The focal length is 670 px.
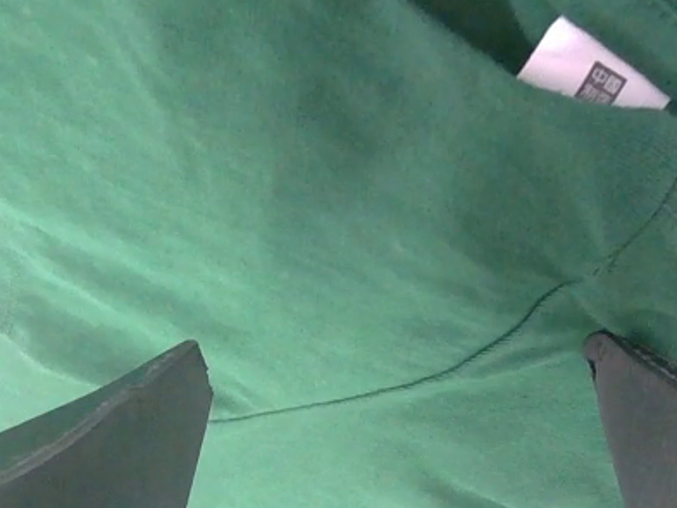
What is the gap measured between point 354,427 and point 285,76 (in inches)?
4.47

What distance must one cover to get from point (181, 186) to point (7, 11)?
62 millimetres

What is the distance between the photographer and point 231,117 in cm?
15.3

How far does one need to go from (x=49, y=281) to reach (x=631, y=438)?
204mm

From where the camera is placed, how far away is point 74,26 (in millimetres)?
170

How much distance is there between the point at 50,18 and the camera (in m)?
0.17

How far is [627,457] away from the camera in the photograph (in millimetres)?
125

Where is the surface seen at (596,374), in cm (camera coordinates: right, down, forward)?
(5.8, 2.7, 14.7)

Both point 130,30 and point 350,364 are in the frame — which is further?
point 350,364

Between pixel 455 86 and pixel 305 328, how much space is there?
8.5 cm

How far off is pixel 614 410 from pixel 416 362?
2.12 inches

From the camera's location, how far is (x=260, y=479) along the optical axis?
0.26m

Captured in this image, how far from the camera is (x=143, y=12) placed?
151 millimetres

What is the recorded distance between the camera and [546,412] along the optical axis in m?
0.17

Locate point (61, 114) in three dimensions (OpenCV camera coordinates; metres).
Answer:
(-0.074, -0.037, 0.191)

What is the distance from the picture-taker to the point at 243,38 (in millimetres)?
141

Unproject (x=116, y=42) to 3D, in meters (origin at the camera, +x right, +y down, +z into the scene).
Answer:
(-0.051, -0.049, 0.163)

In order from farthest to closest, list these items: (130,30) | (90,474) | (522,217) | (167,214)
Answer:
1. (167,214)
2. (130,30)
3. (522,217)
4. (90,474)

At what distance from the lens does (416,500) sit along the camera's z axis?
225 millimetres

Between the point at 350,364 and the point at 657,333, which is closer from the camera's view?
the point at 657,333

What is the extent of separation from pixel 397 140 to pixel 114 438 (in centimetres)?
7.5

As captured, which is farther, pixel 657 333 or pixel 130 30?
pixel 130 30

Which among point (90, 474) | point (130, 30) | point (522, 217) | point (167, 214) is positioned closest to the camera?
point (90, 474)
